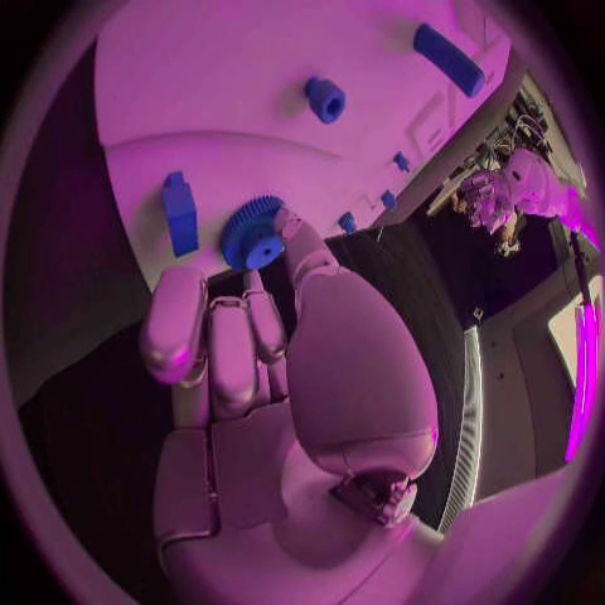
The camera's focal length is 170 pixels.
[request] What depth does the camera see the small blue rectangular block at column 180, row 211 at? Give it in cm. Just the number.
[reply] 5.3
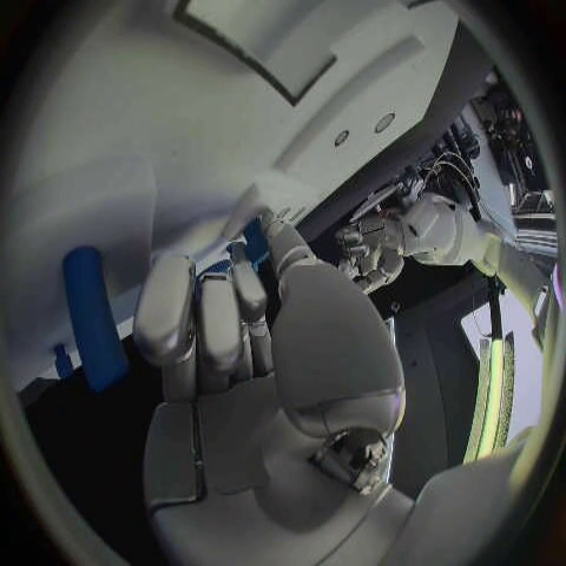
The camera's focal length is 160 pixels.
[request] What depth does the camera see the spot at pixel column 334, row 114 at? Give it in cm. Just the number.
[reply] 6.7
